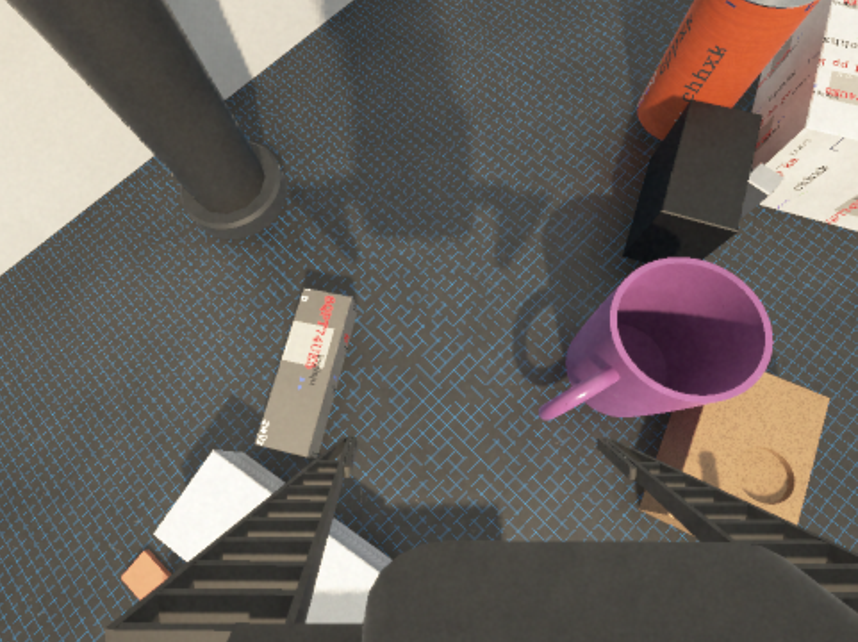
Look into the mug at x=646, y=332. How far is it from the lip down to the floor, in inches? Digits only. 3.7
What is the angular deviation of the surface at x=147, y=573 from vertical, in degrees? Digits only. 89
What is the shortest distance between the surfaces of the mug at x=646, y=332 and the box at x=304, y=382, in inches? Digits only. 5.6
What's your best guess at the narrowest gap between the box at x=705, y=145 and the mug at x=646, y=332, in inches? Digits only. 2.0
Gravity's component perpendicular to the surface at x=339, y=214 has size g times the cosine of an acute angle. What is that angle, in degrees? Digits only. 0
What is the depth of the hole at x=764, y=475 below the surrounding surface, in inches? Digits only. 0.2
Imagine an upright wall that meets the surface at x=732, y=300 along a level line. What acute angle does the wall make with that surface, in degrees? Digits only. 0
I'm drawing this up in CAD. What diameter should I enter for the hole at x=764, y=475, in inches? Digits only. 1.3
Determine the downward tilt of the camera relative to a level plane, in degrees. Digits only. 71
